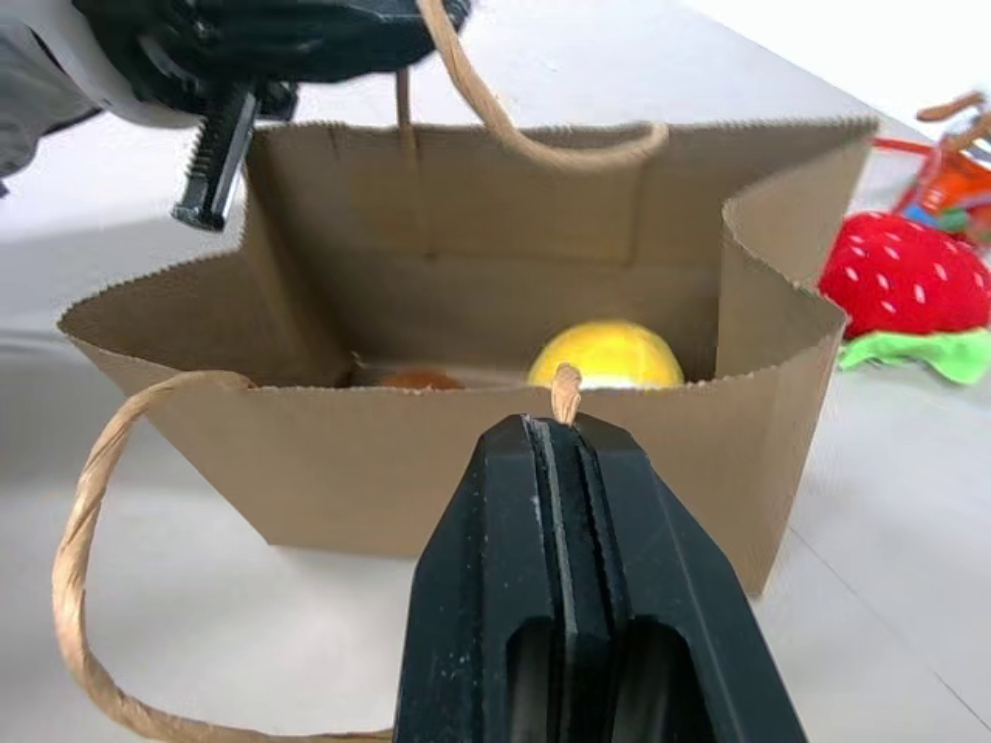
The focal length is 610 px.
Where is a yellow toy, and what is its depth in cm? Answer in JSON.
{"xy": [617, 355], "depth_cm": 22.8}
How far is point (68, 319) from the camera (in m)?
0.16
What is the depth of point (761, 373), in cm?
12.0
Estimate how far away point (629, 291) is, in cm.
24.4
